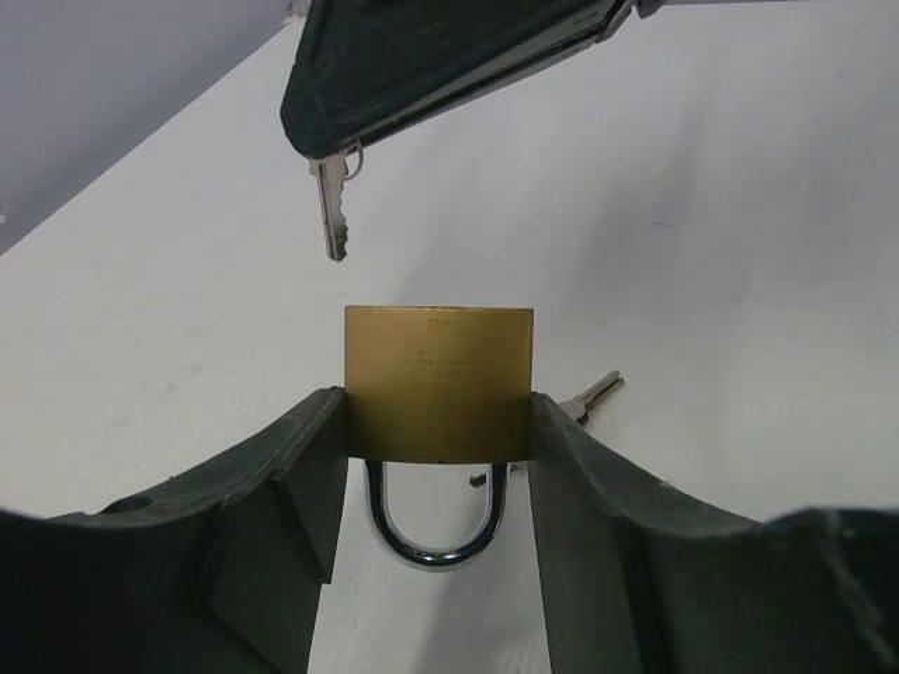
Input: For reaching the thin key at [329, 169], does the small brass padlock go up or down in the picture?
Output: up
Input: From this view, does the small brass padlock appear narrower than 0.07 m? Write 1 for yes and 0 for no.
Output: 1
